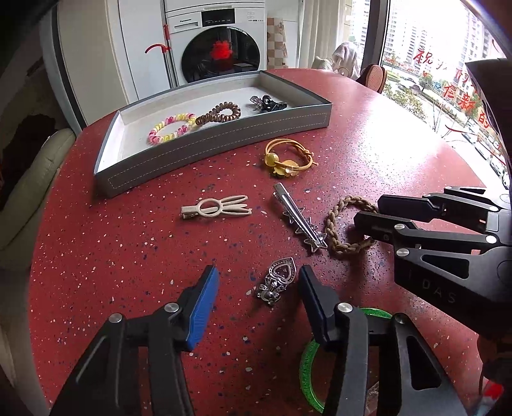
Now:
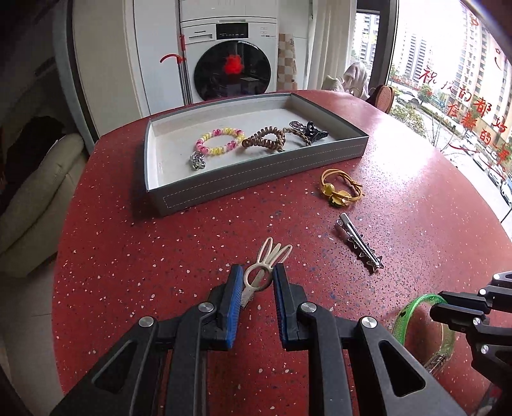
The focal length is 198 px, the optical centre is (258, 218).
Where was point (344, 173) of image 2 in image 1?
[295, 143]
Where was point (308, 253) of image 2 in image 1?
[233, 228]
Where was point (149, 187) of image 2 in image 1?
[96, 171]
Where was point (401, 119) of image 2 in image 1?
[401, 104]
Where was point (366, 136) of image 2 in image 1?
[329, 104]
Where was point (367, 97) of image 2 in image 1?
[357, 76]
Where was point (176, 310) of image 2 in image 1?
[107, 281]
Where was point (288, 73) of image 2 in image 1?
[278, 56]
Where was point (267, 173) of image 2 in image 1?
[206, 148]
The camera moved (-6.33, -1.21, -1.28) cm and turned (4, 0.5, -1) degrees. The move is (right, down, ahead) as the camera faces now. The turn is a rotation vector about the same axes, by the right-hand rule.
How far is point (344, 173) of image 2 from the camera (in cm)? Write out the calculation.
In image 1: (295, 143)
Lens distortion: too large to triangulate
Depth by eye ≈ 21.7 cm
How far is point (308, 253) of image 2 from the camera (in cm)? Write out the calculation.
In image 1: (233, 228)
Lens distortion: small
Corrected for the turn = (233, 228) rotated by (-4, -0.5, 1) degrees = (231, 241)
Shift in x = 231 - 308 = -77 px
Pixels from centre = 231 - 258 = -27 px
Depth = (focal length · move right - pixels from centre · move ahead) / shift = (198 · (-6.33) - (-27) · (-1.28)) / (-77) = (-1253.34 - 34.56) / (-77) = -1287.9 / (-77) = 16.7 cm
